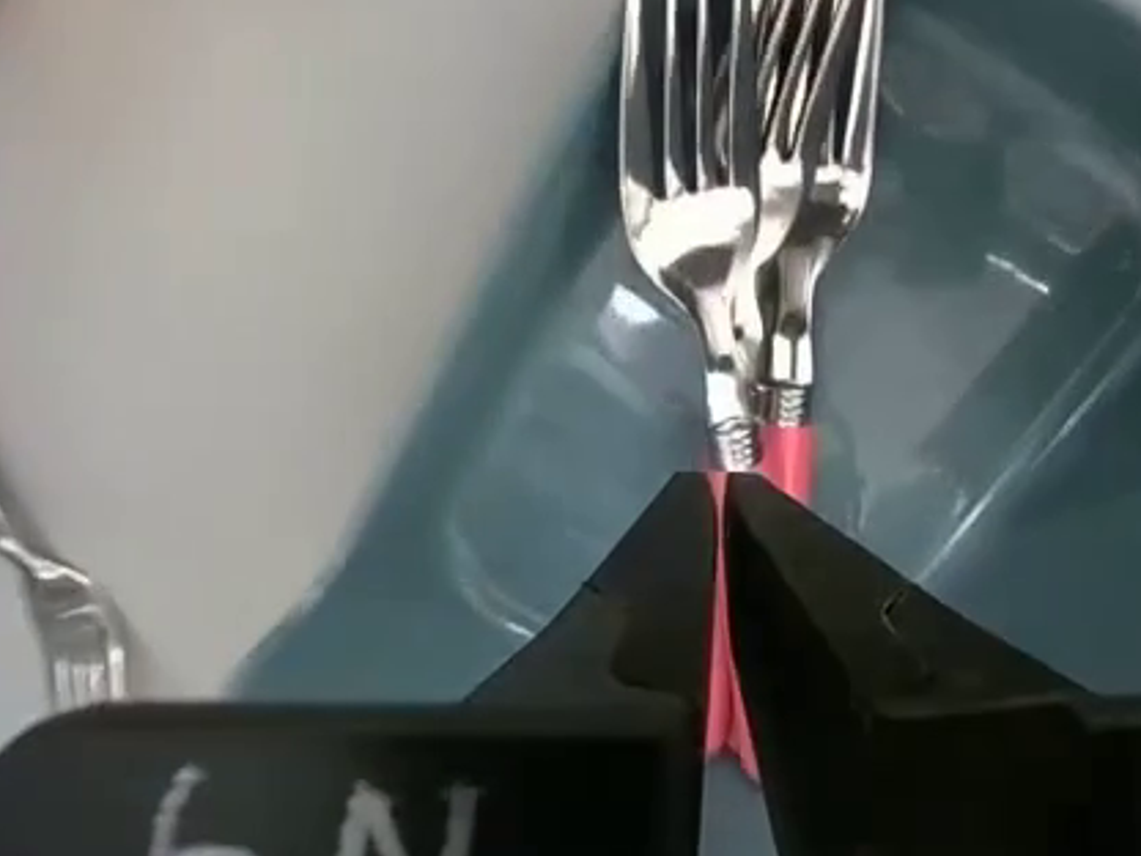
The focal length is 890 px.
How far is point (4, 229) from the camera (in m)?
0.223
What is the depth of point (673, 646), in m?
0.066
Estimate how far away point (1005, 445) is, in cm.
20.3
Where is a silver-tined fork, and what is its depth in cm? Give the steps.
Position in the image: (692, 149)
Endpoints: (623, 205), (755, 205)
Size in pixels = 755 - 623 = 132 px
Real size ≈ 2.6 cm
Depth = focal length · real size / size in pixels = 890 · 2.6 / 132 = 17.5 cm
